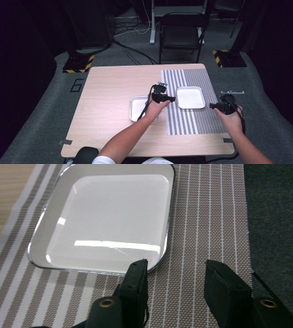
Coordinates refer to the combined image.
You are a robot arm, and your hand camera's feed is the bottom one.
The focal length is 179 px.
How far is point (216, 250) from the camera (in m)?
0.177
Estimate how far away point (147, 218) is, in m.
0.204
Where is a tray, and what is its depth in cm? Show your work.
Location: (105, 213)
Edges: (40, 218), (168, 218)
Size in the image = 168 - 40 = 128 px
True size ~ 14.7 cm
Depth = focal length * true size / size in the image = 179 * 14.7 / 128 = 20.6 cm
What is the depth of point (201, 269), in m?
0.173
